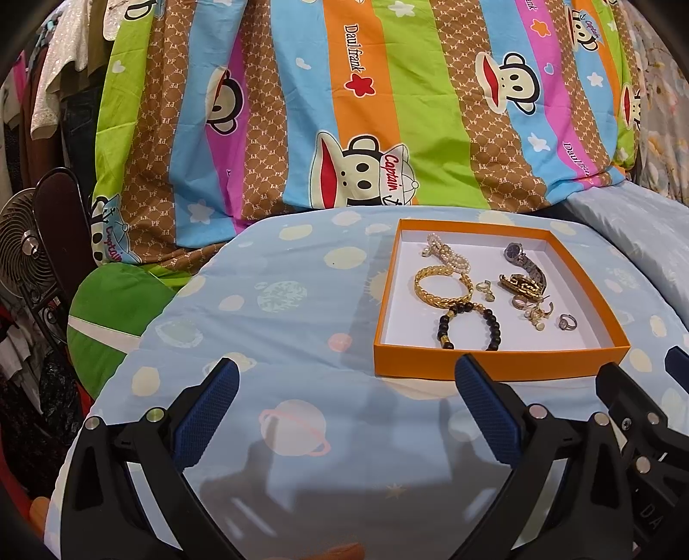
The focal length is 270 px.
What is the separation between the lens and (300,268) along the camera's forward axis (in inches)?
11.85

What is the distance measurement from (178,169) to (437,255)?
507mm

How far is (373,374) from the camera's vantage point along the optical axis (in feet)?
0.57

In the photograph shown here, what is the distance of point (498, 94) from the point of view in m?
0.44

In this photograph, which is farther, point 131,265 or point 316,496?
point 131,265

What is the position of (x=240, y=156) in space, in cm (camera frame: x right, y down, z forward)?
(-24.5, -29.0, 54.2)

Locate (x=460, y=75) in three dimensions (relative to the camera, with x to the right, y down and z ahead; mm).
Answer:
(272, -481, 441)

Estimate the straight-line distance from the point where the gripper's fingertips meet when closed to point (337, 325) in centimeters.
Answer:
8.9

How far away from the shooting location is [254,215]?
538 mm

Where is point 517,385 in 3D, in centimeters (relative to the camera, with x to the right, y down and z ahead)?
(11.9, 7.2, 14.3)

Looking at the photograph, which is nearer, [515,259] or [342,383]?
[342,383]

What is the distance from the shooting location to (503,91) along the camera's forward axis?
44.0 cm

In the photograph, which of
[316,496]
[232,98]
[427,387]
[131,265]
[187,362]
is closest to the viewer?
[316,496]

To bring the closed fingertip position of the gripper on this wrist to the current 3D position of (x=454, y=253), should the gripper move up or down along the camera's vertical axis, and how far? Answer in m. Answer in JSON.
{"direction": "up", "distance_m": 0.065}

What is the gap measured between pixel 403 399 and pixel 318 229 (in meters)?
0.29

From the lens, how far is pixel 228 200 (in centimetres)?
55.4

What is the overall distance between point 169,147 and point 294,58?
1.062 feet

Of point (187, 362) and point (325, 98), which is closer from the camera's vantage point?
point (187, 362)

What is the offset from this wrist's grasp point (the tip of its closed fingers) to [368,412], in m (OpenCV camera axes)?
(0.016, 0.048, 0.020)

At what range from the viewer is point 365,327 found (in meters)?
0.21

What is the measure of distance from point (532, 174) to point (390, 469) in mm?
572

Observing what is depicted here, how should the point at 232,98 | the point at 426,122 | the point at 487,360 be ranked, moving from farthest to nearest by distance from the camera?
the point at 232,98
the point at 426,122
the point at 487,360

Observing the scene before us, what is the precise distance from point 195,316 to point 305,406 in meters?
0.16

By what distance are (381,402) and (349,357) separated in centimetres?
4.5

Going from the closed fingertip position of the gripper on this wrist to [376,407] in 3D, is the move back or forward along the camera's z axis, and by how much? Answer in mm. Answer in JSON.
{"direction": "forward", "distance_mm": 23}

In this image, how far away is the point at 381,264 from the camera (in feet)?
0.95

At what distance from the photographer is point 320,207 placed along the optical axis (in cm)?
50.3
